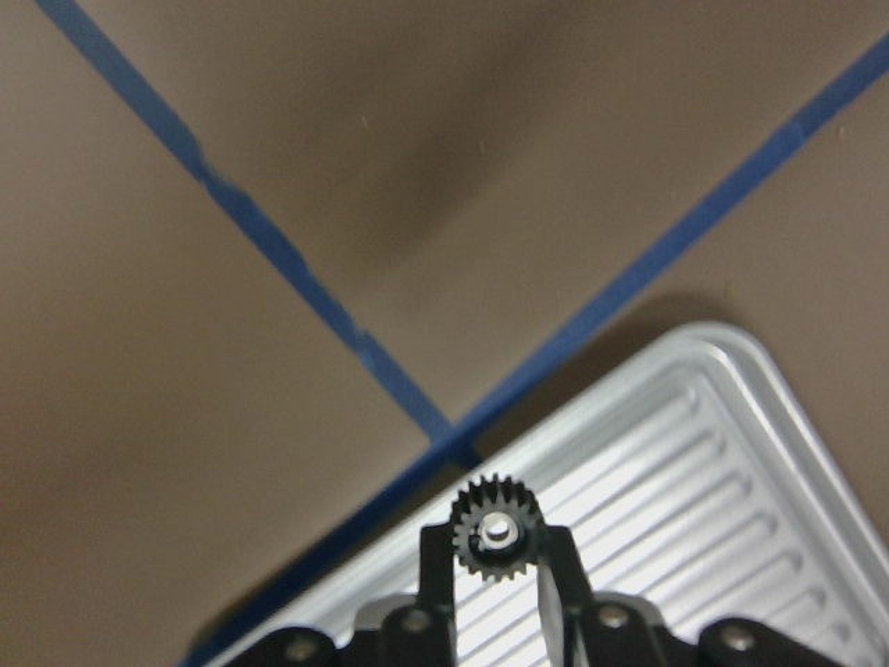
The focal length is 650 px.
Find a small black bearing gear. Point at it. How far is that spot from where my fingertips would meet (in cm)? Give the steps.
Where the fingertips would meet: at (494, 566), depth ≈ 16.0 cm
Small black bearing gear: at (495, 514), depth ≈ 15.7 cm
Ahead = object depth - fingertip depth = 15.7 - 16.0 = -0.3 cm
Right of the fingertips ≈ 0.0 cm
Down from the fingertips ≈ -1.4 cm
Total distance = √(ahead² + right² + down²) = √((-0.3)² + 0.0² + (-1.4)²) = 1.4 cm
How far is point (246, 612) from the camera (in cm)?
25.4
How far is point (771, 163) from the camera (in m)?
0.229
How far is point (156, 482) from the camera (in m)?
0.243
